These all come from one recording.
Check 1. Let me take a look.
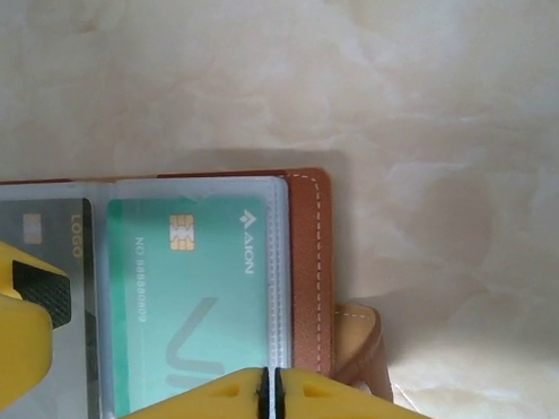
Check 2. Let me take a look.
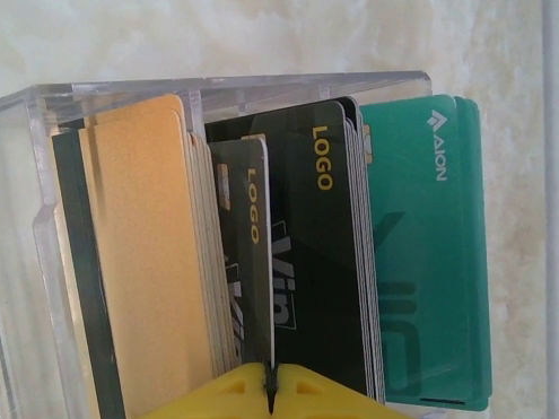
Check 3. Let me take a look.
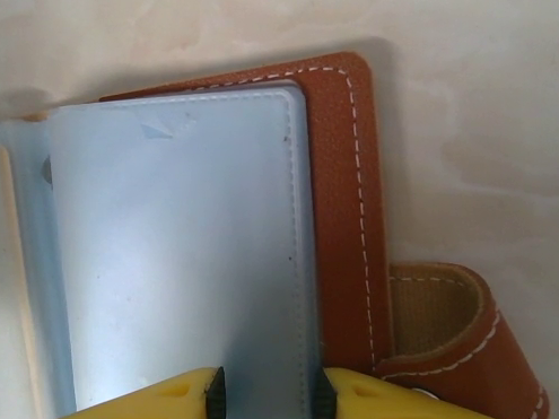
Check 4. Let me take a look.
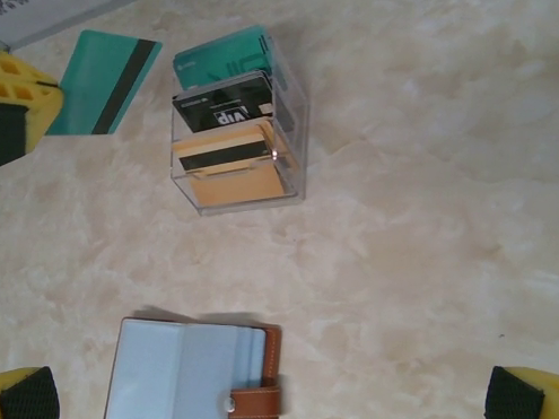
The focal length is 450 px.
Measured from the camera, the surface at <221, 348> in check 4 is 33 centimetres away.
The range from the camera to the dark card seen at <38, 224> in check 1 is 16 centimetres.
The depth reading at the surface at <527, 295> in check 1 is 12 centimetres.
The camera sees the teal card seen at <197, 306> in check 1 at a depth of 14 centimetres.
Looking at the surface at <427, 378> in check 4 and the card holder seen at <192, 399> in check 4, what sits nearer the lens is the surface at <427, 378> in check 4.
